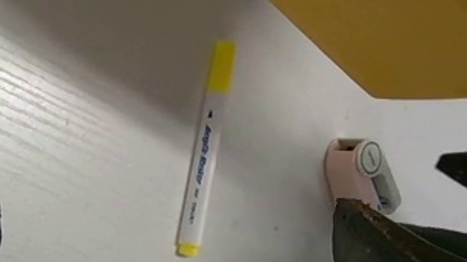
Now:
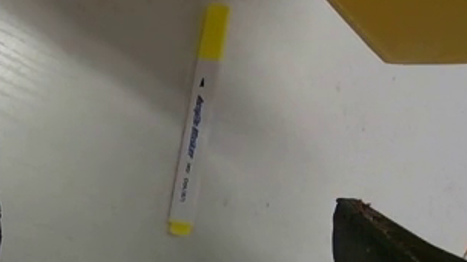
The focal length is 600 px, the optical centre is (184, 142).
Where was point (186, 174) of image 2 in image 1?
[194, 198]
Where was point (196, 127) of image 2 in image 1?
[205, 155]
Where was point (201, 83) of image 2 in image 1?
[209, 114]
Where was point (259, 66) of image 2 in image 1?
[266, 98]
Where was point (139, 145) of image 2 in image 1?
[150, 172]
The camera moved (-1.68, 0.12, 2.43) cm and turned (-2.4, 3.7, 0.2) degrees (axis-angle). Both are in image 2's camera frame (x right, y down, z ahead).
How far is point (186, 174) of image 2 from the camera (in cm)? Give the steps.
Same point in image 1: (194, 198)
Lens distortion: small
With the camera's turn undone = (194, 198) rotated by (2.4, -3.7, -0.2) degrees = (155, 173)
Shift in x = 155 - 186 = -31 px
Pixels from centre = 155 - 184 = -29 px
Depth = (focal length · move right - pixels from centre · move ahead) / shift = (600 · (-1.68) - (-29) · 2.43) / (-31) = (-1008 - (-70.47)) / (-31) = -937.53 / (-31) = 30.2 cm
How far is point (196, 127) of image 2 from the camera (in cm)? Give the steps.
Same point in image 1: (205, 155)
Lens distortion: small
With the camera's turn undone = (205, 155) rotated by (2.4, -3.7, -0.2) degrees = (166, 130)
Shift in x = 166 - 196 = -30 px
Pixels from centre = 166 - 184 = -18 px
Depth = (focal length · move right - pixels from centre · move ahead) / shift = (600 · (-1.68) - (-18) · 2.43) / (-30) = (-1008 - (-43.74)) / (-30) = -964.26 / (-30) = 32.1 cm
